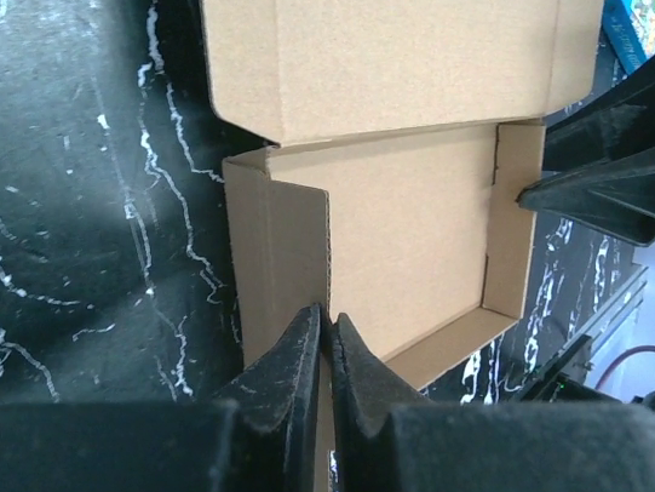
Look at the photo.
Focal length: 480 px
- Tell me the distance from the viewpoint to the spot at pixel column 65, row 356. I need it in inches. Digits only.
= 6.1
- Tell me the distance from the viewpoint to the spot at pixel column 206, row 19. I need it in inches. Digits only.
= 4.9
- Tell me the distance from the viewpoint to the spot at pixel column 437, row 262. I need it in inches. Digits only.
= 11.0
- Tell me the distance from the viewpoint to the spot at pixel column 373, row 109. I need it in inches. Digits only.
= 6.9
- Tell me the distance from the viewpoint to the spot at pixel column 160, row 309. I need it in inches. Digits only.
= 6.8
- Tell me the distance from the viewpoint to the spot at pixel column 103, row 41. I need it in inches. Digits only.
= 5.6
